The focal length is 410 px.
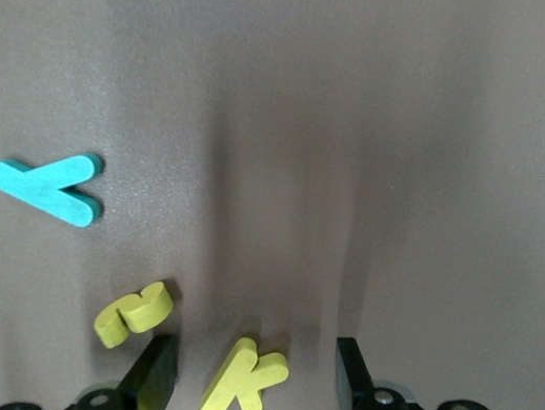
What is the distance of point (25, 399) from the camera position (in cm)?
14.8

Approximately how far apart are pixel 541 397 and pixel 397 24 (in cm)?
16.2

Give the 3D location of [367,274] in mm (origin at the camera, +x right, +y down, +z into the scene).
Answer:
(36, 26, 152)

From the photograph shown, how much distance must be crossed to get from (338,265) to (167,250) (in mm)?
62

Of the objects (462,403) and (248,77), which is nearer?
(462,403)

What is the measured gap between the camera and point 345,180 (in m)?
0.145

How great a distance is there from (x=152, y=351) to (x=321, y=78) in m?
0.112

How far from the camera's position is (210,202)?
0.466 ft

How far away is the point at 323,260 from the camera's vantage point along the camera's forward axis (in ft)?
0.490

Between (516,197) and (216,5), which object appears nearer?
(216,5)

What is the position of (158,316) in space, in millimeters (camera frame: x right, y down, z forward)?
(-39, 38, 138)

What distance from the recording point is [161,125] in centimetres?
13.6

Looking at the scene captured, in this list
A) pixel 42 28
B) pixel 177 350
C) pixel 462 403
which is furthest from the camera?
pixel 177 350

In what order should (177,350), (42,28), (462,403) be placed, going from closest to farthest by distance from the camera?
1. (462,403)
2. (42,28)
3. (177,350)

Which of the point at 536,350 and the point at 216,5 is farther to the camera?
the point at 536,350

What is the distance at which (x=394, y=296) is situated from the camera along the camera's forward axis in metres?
0.154

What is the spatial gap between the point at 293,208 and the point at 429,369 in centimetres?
8.7

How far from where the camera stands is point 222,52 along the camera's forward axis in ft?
0.440

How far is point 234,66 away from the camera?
13.5 centimetres

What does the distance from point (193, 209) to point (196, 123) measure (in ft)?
0.095

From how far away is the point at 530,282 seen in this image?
0.521 ft

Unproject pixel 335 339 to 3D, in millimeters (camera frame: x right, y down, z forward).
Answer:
(24, 51, 155)

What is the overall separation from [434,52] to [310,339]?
11.3 cm
